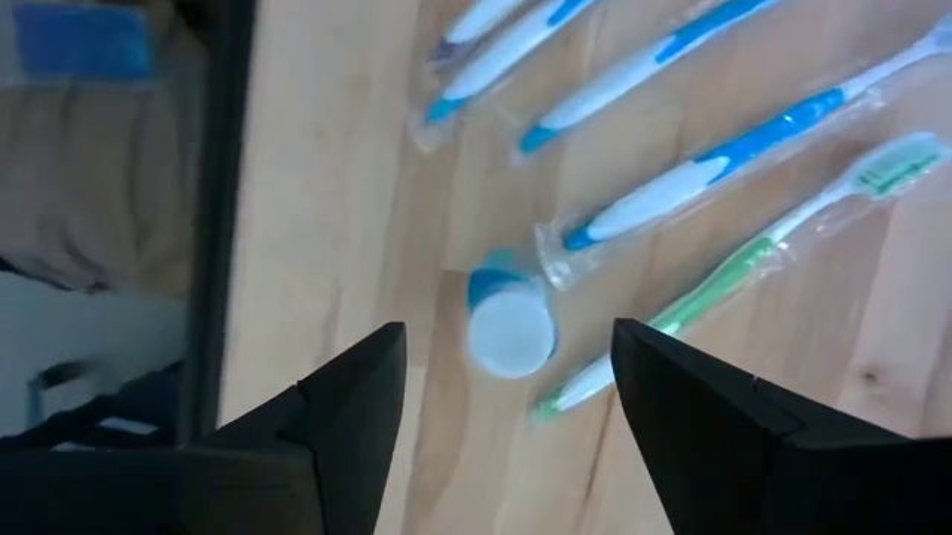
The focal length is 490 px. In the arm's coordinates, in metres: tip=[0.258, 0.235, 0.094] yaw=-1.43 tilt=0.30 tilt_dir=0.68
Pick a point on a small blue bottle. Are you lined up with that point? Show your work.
Small blue bottle: at (509, 323)
Spot straight below the gripper: (523, 329)
Error right in the image ≈ -0.004 m
Error up in the image ≈ 0.002 m
Image right, in the arm's axes = (cos(yaw), sin(yaw)) = (cos(-1.43), sin(-1.43)) = (0.140, -0.990)
Image up, in the arm's axes = (-sin(yaw), cos(yaw)) = (0.990, 0.140)
Move = error right · image right + error up · image up = -0.004 · (0.140, -0.990) + 0.002 · (0.990, 0.140) = (0.001, 0.004) m
Goal = tip + move = (0.258, 0.235) + (0.001, 0.004) = (0.259, 0.239) m
Distance to move = √(0.001² + 0.004²) = 0.004 m
Lined up (within 0.02 m)? 0.004 < 0.02, so yes
